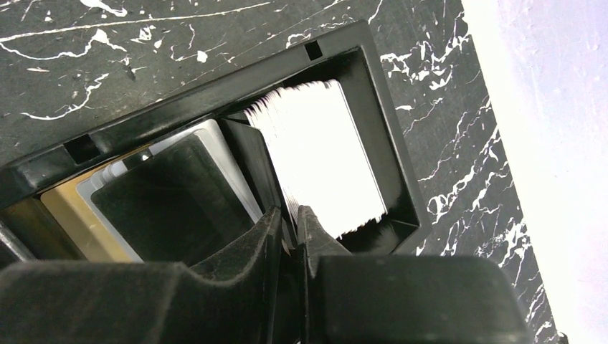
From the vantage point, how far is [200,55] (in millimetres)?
178

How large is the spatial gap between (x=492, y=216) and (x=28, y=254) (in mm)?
404

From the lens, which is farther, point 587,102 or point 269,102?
point 587,102

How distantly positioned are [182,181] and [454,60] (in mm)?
274

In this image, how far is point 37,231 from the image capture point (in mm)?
127

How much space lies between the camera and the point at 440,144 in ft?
0.977

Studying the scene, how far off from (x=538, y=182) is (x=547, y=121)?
0.276 feet

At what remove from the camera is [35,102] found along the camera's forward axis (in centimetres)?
14.2

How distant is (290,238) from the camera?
5.99 inches

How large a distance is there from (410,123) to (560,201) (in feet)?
0.785

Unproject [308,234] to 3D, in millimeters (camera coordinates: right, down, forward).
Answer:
(1, 19, 102)

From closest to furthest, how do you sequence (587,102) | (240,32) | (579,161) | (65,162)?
1. (65,162)
2. (240,32)
3. (587,102)
4. (579,161)

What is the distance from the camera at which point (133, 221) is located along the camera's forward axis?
155 mm

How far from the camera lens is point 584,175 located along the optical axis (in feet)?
1.065

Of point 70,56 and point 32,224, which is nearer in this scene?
point 32,224

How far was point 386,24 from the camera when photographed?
249 mm

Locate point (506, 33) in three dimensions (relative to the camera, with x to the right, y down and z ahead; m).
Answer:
(0.196, -0.138, 0.299)

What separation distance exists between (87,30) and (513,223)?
17.97 inches

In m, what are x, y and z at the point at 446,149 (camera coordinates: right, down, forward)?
(0.139, -0.025, 0.303)

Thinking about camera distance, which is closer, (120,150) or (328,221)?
(120,150)

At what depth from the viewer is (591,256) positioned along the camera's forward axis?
0.375 m

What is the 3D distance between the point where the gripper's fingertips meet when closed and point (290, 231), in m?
0.011

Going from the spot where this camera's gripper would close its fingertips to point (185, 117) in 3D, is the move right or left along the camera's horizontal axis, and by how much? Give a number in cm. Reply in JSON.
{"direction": "left", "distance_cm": 4.3}

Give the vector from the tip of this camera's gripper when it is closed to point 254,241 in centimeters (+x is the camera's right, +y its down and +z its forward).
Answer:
(-0.8, 0.3, -5.3)

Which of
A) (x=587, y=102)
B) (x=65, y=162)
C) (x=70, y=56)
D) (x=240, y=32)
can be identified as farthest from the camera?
(x=587, y=102)

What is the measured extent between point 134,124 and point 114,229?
0.061 metres

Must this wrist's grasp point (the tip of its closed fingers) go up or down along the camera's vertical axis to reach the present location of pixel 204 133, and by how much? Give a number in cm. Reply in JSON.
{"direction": "up", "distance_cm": 4.0}
